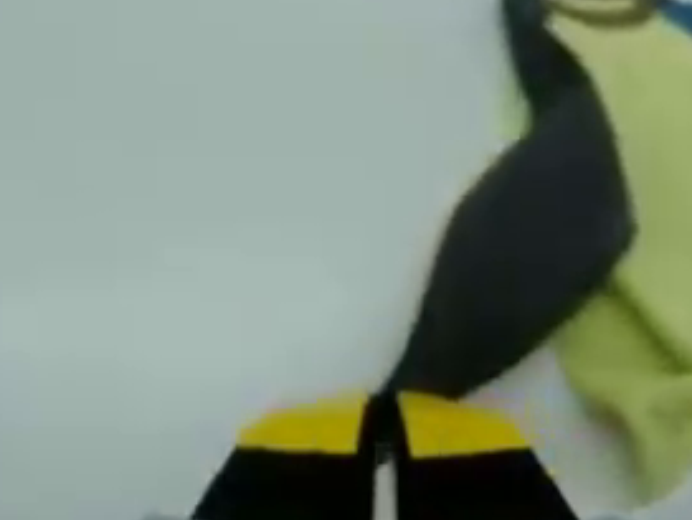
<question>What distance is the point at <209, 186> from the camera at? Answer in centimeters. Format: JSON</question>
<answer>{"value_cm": 31.9}</answer>
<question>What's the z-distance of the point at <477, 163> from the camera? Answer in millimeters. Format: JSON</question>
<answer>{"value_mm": 330}</answer>
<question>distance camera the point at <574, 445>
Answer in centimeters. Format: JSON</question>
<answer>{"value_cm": 25.1}</answer>
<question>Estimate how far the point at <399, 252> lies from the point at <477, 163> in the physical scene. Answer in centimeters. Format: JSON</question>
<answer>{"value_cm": 8.2}</answer>
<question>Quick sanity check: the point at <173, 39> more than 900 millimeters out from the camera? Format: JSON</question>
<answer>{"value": false}</answer>
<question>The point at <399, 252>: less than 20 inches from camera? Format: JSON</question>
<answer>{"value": true}</answer>
